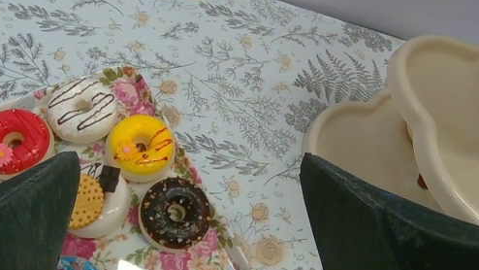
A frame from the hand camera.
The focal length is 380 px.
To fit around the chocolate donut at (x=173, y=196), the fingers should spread 6.5 centimeters.
